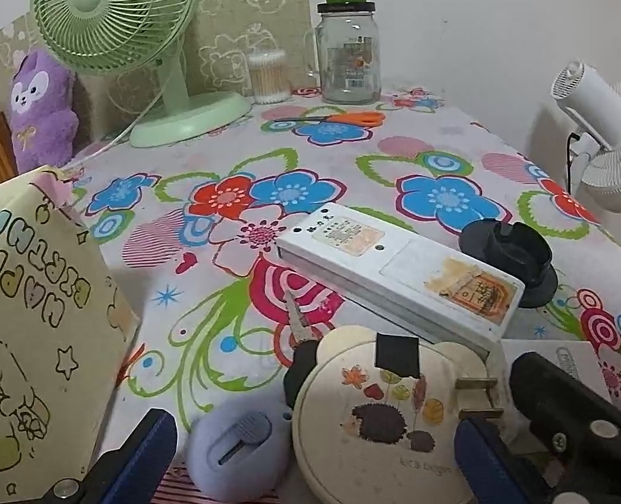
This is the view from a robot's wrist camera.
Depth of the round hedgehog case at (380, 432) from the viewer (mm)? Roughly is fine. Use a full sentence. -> The depth of the round hedgehog case at (380, 432) is 110 millimetres.
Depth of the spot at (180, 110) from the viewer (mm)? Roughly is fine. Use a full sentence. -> The depth of the spot at (180, 110) is 454 millimetres.
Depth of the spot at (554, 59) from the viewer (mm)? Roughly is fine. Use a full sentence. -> The depth of the spot at (554, 59) is 548 millimetres.
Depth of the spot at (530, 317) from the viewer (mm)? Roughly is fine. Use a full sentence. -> The depth of the spot at (530, 317) is 159 millimetres.
